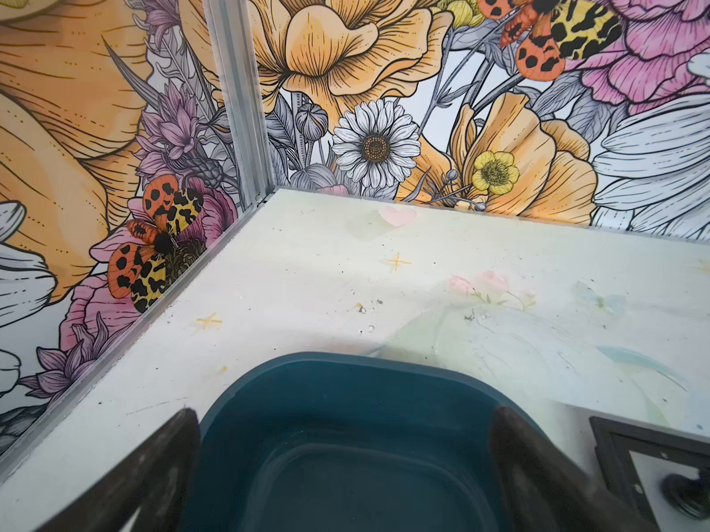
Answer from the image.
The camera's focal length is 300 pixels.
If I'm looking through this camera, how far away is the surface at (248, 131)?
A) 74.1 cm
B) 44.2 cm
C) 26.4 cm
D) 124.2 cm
B

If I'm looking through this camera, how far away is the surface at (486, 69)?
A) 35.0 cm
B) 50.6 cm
A

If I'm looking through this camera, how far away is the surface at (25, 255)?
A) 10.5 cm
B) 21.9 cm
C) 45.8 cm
B

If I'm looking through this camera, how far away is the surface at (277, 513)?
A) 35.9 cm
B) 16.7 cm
B

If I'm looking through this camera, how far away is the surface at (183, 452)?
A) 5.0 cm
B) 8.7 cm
B

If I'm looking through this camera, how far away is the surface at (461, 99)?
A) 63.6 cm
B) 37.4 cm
B

